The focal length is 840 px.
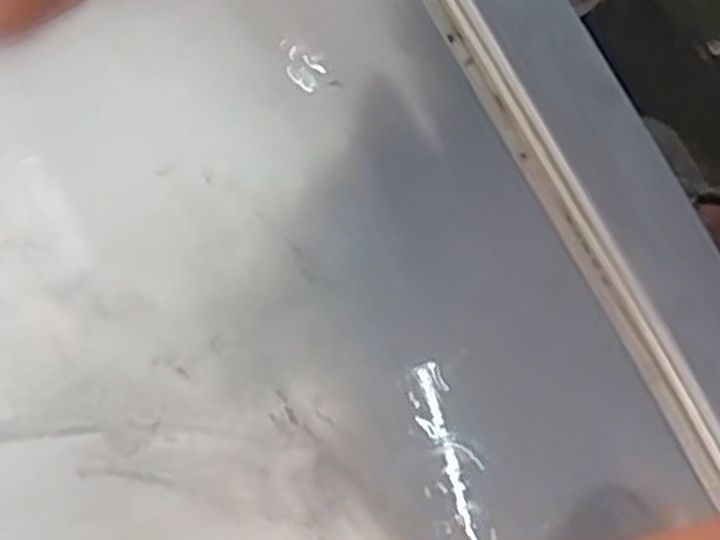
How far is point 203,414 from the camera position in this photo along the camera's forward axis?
390mm

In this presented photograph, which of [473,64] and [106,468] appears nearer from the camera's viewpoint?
[106,468]

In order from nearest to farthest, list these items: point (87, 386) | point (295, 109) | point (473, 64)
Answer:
point (87, 386)
point (295, 109)
point (473, 64)

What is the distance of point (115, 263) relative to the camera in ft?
1.250

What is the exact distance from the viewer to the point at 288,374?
401mm

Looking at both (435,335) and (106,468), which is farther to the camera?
(435,335)

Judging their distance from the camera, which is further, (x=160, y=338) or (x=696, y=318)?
(x=696, y=318)

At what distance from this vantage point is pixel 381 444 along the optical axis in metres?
0.412

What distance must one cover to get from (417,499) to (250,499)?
0.253 feet

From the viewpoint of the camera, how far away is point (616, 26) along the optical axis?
2016 mm

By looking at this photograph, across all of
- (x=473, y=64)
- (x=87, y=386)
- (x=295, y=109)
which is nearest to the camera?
(x=87, y=386)

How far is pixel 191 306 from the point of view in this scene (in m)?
0.390

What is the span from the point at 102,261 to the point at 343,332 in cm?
11.8

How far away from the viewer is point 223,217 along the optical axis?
396 millimetres

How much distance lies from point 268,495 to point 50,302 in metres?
0.132

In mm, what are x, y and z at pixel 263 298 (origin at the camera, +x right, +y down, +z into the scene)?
(-47, 13, 400)

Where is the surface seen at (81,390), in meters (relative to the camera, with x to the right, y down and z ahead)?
(-0.126, 0.054, 0.374)

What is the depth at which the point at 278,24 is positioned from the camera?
416 millimetres

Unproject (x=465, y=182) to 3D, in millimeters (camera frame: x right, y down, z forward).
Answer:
(52, -46, 446)

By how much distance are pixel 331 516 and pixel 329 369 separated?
0.065 m

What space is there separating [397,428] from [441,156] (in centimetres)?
13.7

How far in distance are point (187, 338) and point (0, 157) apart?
121 millimetres

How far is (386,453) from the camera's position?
1.356 ft
